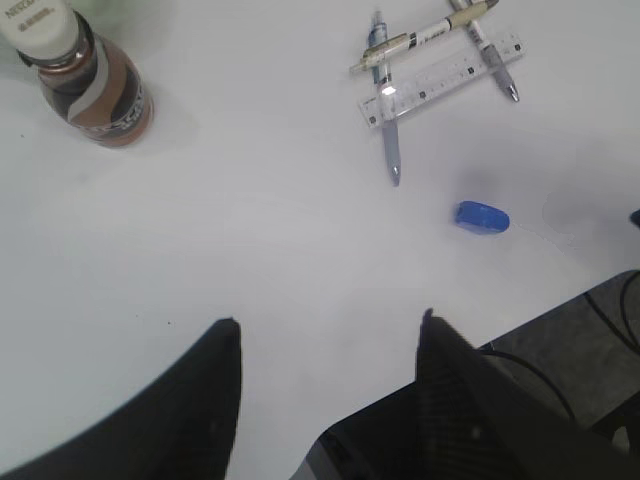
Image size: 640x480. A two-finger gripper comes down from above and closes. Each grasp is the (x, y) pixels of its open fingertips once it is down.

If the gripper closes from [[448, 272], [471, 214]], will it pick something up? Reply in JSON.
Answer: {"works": false, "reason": "finger_hits_object"}

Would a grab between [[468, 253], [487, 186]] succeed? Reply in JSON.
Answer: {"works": true}

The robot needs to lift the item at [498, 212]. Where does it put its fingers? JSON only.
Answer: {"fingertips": [[467, 241], [481, 196]]}

